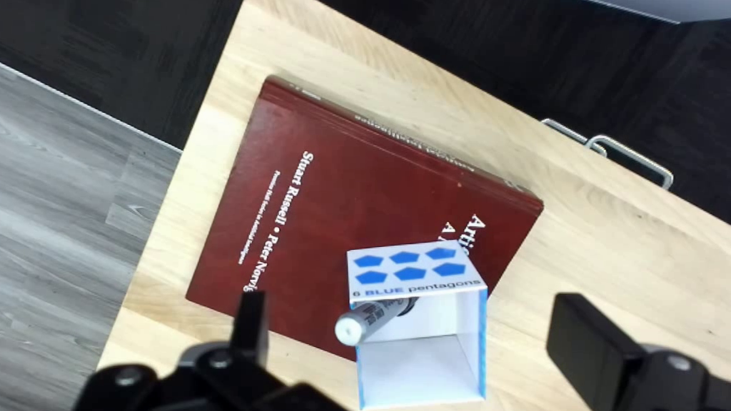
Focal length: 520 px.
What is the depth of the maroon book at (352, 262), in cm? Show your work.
True size ≈ 19.7 cm
Edges: (317, 346), (407, 136)
Size in the image = √((407 − 317)² + (346 − 136)²) = 228 px
Distance from the camera = focal length × true size ÷ size in the image = 520 × 19.7 ÷ 228 = 44.9 cm
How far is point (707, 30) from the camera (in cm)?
119.3
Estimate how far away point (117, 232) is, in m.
1.403
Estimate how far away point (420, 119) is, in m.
0.433
